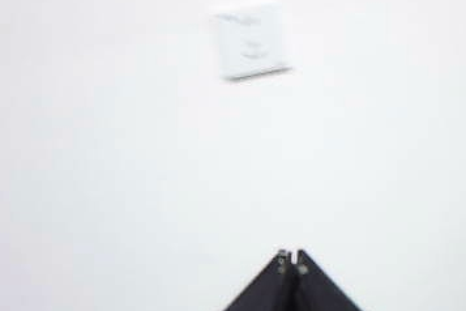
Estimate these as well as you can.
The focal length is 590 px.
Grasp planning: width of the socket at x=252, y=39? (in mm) around 96 mm
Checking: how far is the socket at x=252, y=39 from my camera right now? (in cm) around 81.9 cm
